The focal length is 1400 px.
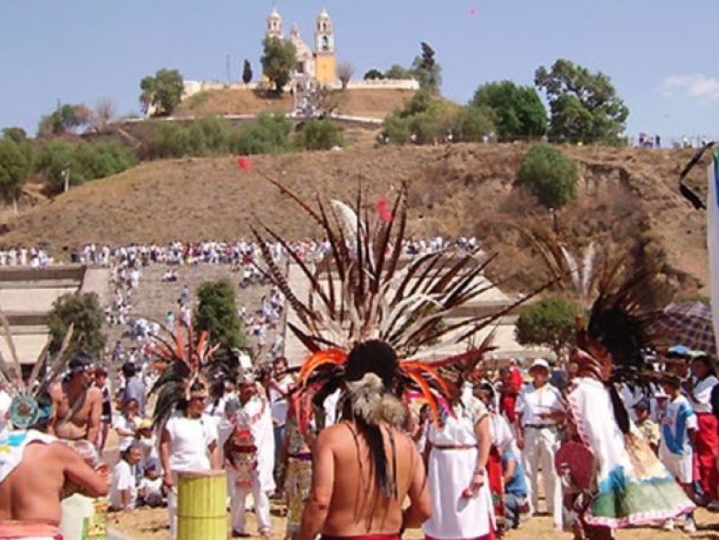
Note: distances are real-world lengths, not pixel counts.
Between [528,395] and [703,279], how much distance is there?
51.3 metres

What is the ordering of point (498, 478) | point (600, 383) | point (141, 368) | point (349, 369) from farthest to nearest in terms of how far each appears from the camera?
1. point (141, 368)
2. point (498, 478)
3. point (600, 383)
4. point (349, 369)

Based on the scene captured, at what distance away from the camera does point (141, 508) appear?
14164 millimetres

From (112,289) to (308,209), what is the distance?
166ft

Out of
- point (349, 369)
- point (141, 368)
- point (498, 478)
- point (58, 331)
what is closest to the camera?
point (349, 369)

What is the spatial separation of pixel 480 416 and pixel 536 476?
3.69 meters

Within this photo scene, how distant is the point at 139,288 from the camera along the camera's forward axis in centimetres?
5644

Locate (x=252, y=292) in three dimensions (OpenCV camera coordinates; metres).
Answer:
(-4.14, 0.85, 53.88)

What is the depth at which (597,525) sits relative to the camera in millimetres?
7625

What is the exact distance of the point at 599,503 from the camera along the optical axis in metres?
7.62

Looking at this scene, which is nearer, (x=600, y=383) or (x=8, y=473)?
(x=8, y=473)

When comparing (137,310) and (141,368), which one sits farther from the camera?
(137,310)

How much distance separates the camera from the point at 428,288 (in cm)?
681

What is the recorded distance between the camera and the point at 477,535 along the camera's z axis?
27.6ft

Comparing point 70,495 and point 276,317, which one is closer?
point 70,495

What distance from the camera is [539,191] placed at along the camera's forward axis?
7856 centimetres

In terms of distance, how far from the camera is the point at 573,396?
7684mm

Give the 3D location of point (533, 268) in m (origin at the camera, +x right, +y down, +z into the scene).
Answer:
(2.04, -0.02, 16.39)

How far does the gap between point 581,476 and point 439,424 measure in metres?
1.32

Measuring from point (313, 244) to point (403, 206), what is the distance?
4684 centimetres

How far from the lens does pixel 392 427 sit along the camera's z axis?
18.4 ft

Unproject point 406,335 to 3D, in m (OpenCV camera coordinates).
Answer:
(0.22, 0.31, 6.55)

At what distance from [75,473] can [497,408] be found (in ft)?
24.1
